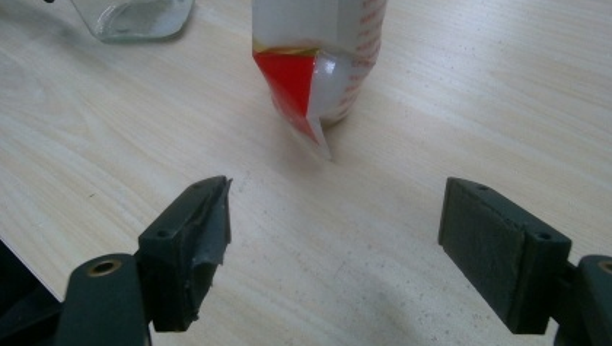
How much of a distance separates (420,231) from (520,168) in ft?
0.24

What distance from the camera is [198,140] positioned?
18.4 cm

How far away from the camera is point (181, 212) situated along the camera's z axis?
2.91 inches

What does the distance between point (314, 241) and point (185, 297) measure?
8.6cm

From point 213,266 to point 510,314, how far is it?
0.236 ft

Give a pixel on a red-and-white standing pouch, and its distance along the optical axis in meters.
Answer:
(318, 64), 0.123 meters

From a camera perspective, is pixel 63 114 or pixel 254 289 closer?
pixel 254 289

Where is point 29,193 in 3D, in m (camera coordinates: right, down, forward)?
(-0.146, 0.011, 0.166)

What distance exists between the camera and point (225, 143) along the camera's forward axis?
18.3 centimetres

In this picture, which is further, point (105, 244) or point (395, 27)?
point (395, 27)

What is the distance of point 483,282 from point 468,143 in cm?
11.9

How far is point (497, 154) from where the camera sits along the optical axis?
0.18 meters

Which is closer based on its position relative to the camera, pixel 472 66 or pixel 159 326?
pixel 159 326

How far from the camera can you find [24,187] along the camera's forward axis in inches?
6.65

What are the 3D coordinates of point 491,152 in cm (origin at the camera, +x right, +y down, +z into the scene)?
(10.4, -1.1, 17.7)

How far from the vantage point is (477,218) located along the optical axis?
0.272 feet

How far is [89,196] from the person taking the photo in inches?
6.49

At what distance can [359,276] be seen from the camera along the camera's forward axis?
0.458 feet
